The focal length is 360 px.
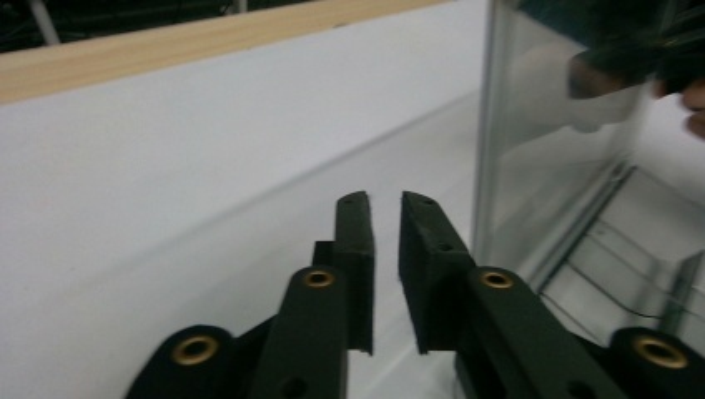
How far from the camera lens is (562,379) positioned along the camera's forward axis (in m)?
0.05

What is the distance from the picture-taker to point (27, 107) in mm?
220

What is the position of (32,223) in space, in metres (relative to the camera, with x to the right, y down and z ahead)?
(-0.155, 0.012, 0.173)

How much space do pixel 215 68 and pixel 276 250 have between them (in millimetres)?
174

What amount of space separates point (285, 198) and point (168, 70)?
5.92 inches

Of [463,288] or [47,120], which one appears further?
[47,120]

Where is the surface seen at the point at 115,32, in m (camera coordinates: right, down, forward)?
(-0.967, -0.683, 1.459)

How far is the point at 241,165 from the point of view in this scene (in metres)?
0.22

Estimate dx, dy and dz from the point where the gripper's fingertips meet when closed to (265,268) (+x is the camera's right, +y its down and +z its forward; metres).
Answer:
(-0.054, 0.027, 0.068)

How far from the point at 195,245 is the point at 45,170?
0.313 ft

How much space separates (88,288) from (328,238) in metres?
0.11

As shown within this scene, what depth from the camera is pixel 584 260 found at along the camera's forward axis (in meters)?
0.23

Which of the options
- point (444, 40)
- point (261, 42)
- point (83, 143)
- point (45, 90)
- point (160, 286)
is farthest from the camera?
point (444, 40)

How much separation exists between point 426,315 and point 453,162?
0.20 m

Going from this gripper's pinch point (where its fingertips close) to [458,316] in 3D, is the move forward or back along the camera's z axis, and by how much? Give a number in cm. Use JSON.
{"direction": "back", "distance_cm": 3.5}

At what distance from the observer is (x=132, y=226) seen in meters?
0.18

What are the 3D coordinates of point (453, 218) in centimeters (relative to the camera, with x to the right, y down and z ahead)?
(6.4, 1.2, 23.0)

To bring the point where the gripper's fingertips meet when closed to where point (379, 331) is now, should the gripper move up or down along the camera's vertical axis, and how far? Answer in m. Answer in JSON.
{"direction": "down", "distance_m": 0.056}

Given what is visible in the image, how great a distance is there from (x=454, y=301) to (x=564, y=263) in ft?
0.59

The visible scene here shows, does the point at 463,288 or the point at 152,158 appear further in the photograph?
the point at 152,158

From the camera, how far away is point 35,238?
0.17 meters

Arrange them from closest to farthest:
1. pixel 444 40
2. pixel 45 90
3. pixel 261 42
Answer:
pixel 45 90, pixel 261 42, pixel 444 40

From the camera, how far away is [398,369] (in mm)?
162

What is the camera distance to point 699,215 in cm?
28.1

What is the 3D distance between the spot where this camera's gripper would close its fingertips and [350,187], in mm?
118

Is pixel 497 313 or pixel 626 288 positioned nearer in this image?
pixel 497 313

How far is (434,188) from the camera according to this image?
0.24 m
